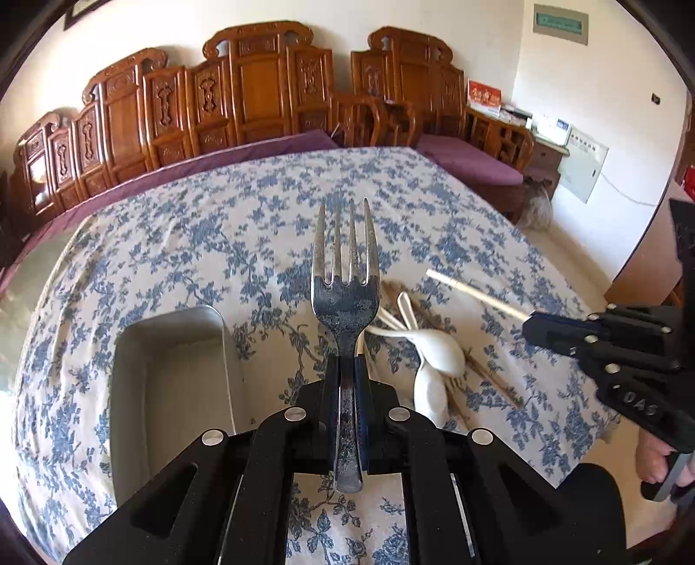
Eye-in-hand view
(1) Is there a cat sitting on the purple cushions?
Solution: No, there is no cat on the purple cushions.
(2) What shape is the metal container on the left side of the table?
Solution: It is rectangular with rounded corners.
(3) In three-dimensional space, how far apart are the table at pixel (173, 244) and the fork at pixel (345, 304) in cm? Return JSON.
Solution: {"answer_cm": 37.6}
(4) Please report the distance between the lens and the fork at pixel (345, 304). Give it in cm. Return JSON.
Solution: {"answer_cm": 12.5}
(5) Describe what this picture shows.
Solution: A black gripper holds a metal fork over a table with a blue and white floral cover, where a metal tray, white spoons and thin sticks lie, while another black gripper holds a stick at the right and carved wooden seats with purple cushions stand behind.
